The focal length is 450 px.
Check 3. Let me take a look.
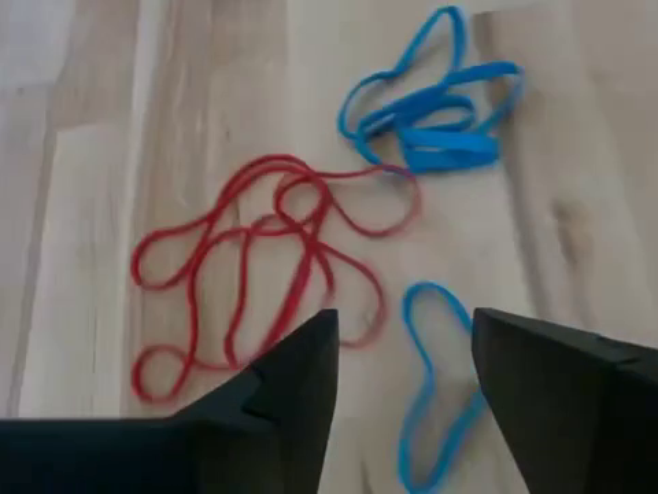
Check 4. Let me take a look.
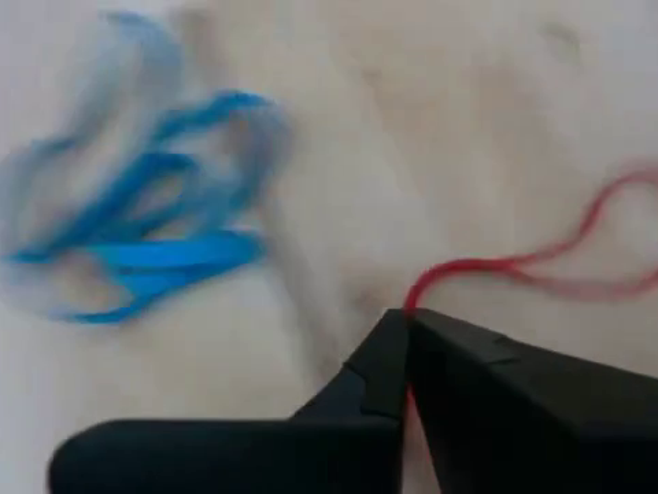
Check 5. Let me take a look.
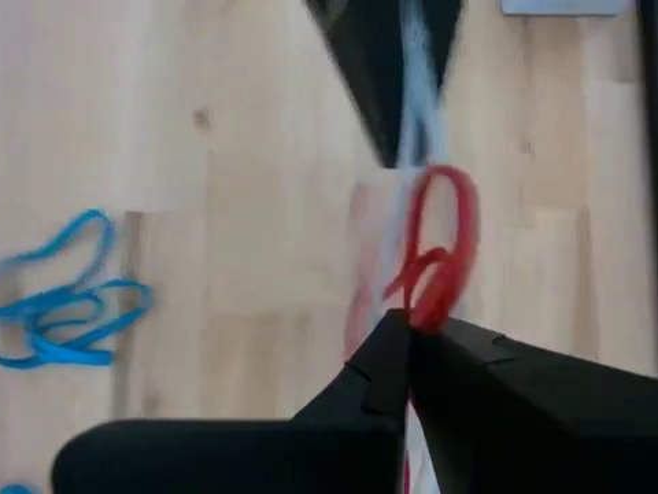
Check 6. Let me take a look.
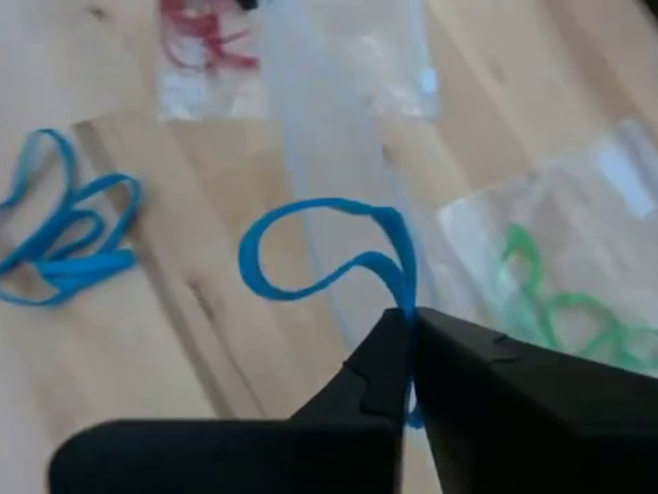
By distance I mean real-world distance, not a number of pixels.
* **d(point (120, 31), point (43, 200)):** 10.2 cm
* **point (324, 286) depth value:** 22.8 cm
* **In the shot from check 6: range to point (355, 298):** 22.8 cm
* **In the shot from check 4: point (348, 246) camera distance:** 12.0 cm
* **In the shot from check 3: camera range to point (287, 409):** 6.3 cm
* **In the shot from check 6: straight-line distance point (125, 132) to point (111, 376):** 12.3 cm
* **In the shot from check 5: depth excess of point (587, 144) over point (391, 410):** 25.1 cm
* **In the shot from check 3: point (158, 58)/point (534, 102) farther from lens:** point (158, 58)
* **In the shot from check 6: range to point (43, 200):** 22.9 cm
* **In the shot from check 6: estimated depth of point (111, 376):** 21.2 cm
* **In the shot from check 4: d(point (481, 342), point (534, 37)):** 9.5 cm
